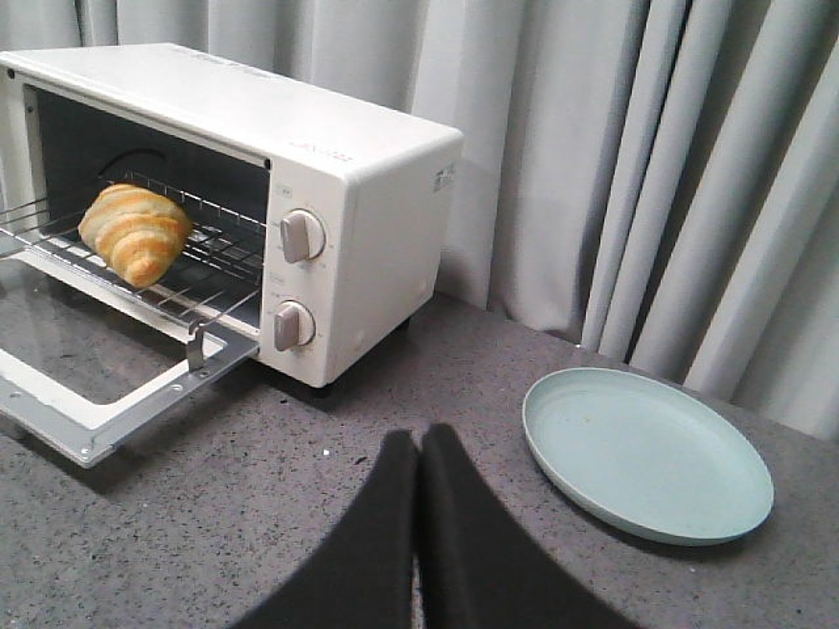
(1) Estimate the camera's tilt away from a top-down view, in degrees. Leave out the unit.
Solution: 61
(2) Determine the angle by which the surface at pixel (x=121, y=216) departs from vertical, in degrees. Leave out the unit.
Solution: 61
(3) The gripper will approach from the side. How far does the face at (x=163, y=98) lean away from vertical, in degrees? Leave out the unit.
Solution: 88
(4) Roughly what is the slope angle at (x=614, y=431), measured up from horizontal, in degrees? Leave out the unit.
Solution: 1
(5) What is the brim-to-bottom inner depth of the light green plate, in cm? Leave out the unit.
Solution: 2
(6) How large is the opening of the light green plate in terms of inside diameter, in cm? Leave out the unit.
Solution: 19
